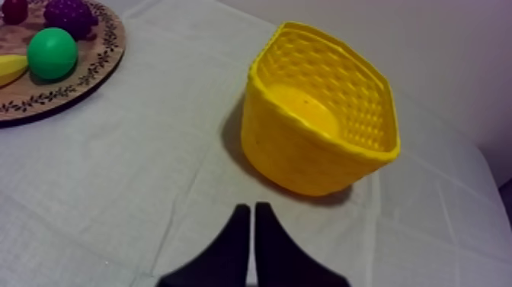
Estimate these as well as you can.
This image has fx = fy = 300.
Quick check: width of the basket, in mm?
157 mm
